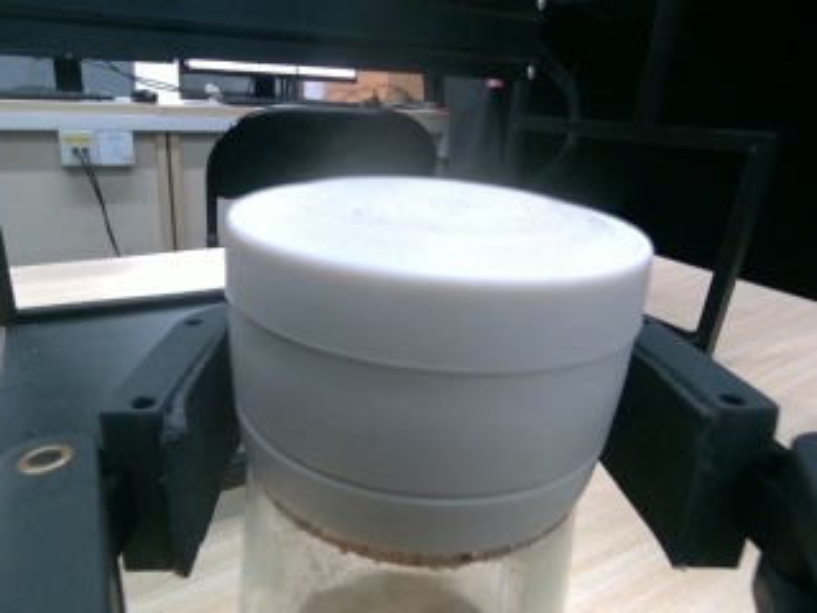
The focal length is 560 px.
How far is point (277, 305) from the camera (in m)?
0.063
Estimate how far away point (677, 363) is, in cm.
7.8
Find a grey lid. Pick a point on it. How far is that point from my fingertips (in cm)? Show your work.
Where the fingertips would meet: at (404, 343), depth ≈ 11.4 cm
Grey lid: at (430, 307), depth ≈ 5.6 cm
Ahead = object depth - fingertip depth = 5.6 - 11.4 = -5.8 cm
Right of the fingertips ≈ -0.2 cm
Down from the fingertips ≈ -0.7 cm
Total distance = sqrt(ahead^2 + right^2 + down^2) = sqrt((-5.8)^2 + (-0.2)^2 + (-0.7)^2) = 5.8 cm
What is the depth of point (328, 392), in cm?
6.3
